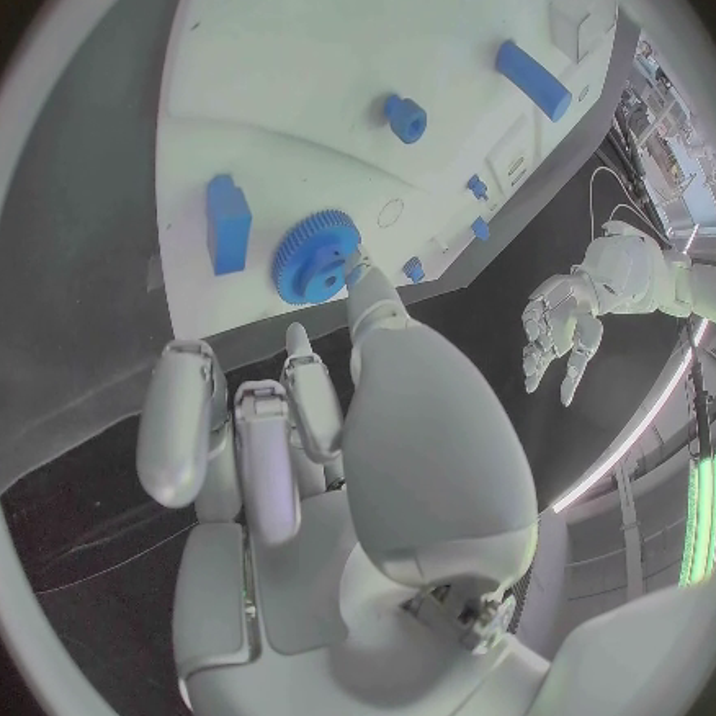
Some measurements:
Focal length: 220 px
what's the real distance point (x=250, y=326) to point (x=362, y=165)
Straight line: 0.13 metres.
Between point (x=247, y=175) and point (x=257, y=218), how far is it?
About 0.02 metres, straight-line.
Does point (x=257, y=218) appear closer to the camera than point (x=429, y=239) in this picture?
yes
